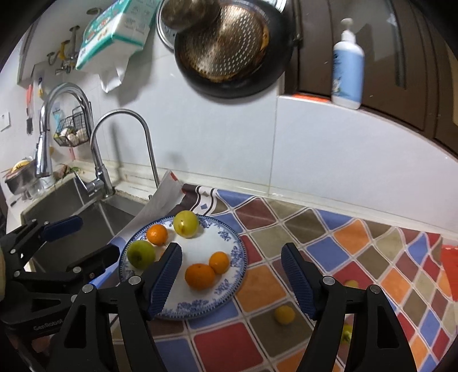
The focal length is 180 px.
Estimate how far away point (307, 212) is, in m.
0.33
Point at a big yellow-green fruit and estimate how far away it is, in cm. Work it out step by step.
Pixel: (185, 221)
Edges: (185, 210), (185, 237)
Span in the image = 237 - 210 = 27 px
True span ≈ 4.8 cm
Depth = focal length × true span / span in the image = 180 × 4.8 / 27 = 32.0 cm
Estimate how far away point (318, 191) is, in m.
0.33
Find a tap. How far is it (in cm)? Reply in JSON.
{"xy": [116, 111], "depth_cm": 23.9}
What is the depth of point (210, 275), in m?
0.23
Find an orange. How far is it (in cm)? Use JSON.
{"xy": [199, 275], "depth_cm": 21.8}
